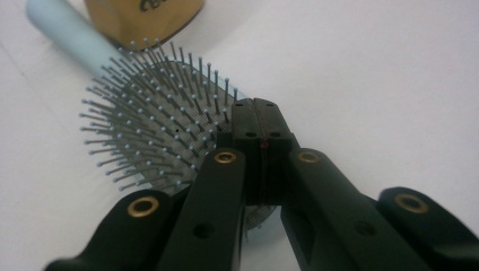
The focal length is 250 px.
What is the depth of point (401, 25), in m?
0.16
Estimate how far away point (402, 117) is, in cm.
13.5
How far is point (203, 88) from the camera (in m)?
0.14
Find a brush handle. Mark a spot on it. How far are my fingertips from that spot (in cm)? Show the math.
Where the fingertips would meet: at (250, 125), depth ≈ 10.8 cm
Brush handle: at (52, 14), depth ≈ 17.0 cm
Ahead = object depth - fingertip depth = 17.0 - 10.8 = 6.2 cm
Right of the fingertips ≈ -13.5 cm
Down from the fingertips ≈ -8.0 cm
Straight-line distance = √(ahead² + right² + down²) = √(6.2² + (-13.5)² + (-8.0)²) = 16.9 cm
